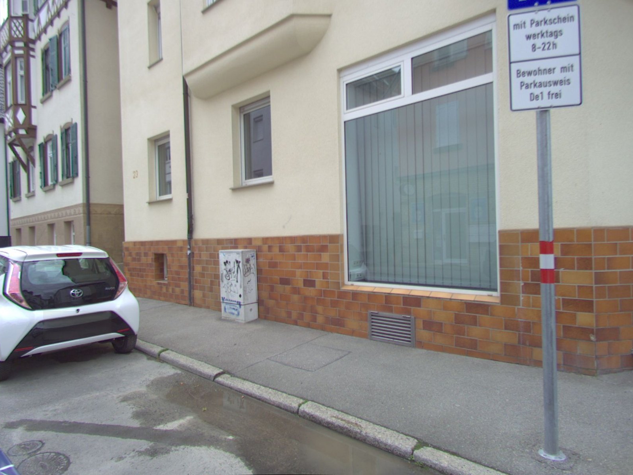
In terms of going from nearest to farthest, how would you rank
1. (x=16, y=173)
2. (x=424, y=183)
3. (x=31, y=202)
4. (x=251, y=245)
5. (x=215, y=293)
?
(x=424, y=183), (x=251, y=245), (x=215, y=293), (x=31, y=202), (x=16, y=173)

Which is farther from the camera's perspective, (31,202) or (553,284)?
(31,202)

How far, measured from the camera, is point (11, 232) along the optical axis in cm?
1978

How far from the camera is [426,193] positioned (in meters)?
5.08

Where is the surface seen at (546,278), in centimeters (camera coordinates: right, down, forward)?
(216, 37, 390)

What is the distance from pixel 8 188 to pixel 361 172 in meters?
21.9

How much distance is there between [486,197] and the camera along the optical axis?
4426mm

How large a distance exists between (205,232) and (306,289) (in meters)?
2.74

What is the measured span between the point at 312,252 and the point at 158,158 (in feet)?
17.3

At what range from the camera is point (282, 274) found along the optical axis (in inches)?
238

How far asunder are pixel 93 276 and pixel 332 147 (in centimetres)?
354

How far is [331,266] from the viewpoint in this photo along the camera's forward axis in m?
5.49

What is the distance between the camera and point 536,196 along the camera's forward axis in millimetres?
3980

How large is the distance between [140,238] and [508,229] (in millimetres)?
7965

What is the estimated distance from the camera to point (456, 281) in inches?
188

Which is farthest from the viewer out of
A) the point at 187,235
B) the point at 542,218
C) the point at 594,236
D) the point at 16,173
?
the point at 16,173

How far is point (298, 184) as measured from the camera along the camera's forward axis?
5884 millimetres

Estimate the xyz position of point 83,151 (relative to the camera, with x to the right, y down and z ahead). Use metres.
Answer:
(-7.17, -2.58, 11.63)

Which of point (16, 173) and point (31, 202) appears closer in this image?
point (31, 202)

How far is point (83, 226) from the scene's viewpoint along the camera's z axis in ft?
38.1

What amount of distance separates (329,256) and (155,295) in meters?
5.01

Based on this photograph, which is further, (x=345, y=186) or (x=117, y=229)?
(x=117, y=229)

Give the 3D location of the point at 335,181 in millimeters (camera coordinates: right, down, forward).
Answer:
(249, -741, 5441)
